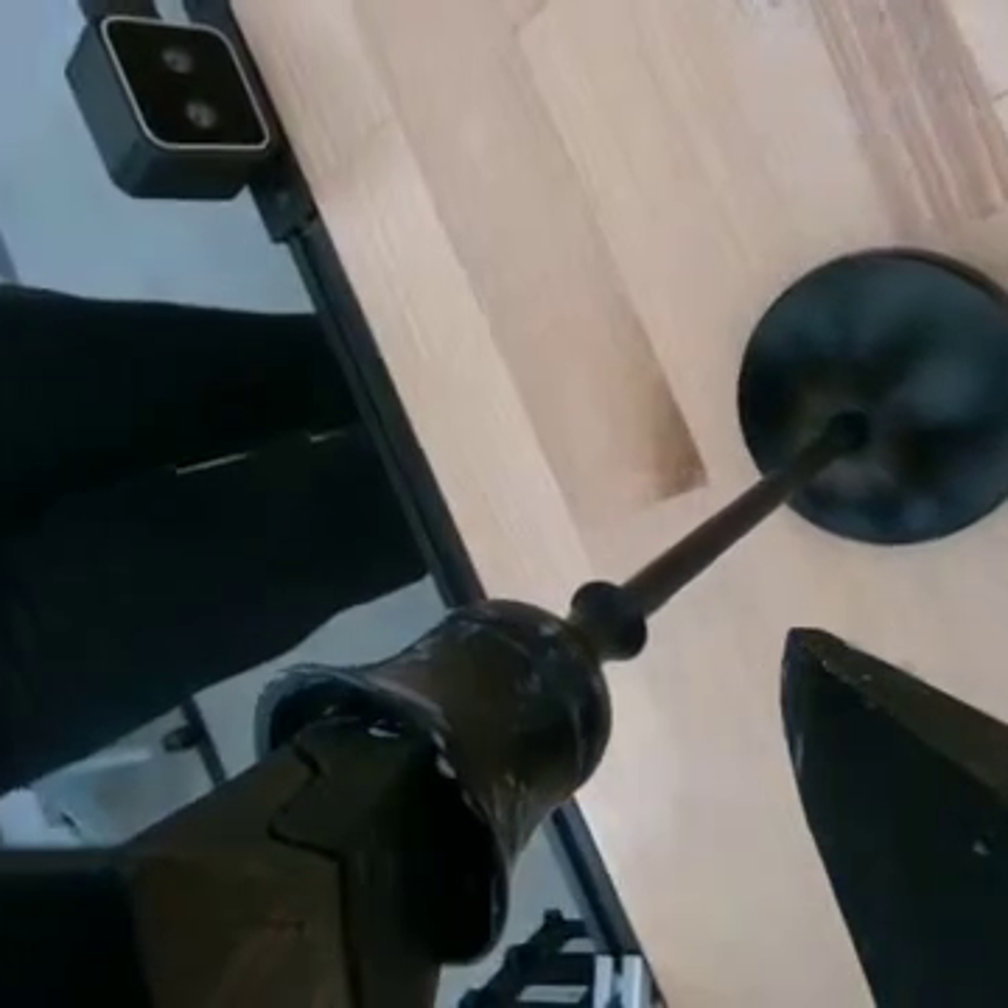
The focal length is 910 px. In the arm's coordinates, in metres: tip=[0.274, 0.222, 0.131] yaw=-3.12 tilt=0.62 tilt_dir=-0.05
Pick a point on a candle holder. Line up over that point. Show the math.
Candle holder: at (889, 399)
Spot straight below the gripper: (900, 454)
Offset right in the image ≈ -0.004 m
Offset up in the image ≈ 0.012 m
Image right, in the arm's axes = (cos(yaw), sin(yaw)) = (cos(-3.12), sin(-3.12)) = (-1.000, -0.022)
Image up, in the arm's axes = (-sin(yaw), cos(yaw)) = (0.022, -1.000)
Move = offset right × image right + offset up × image up = -0.004 × (-1.000, -0.022) + 0.012 × (0.022, -1.000) = (0.004, -0.012) m
Goal = tip + move = (0.274, 0.222) + (0.004, -0.012) = (0.278, 0.210) m
Distance to move = √(0.004² + (-0.012)²) = 0.013 m
Lined up already (within 0.02 m)? 0.013 < 0.02, so yes
